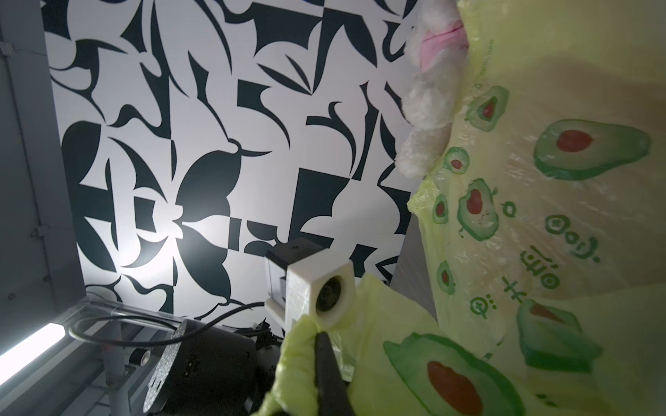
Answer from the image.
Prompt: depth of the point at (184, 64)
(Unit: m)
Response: 0.548

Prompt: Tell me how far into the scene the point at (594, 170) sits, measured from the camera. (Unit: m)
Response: 0.146

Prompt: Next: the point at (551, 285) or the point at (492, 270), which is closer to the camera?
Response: point at (551, 285)

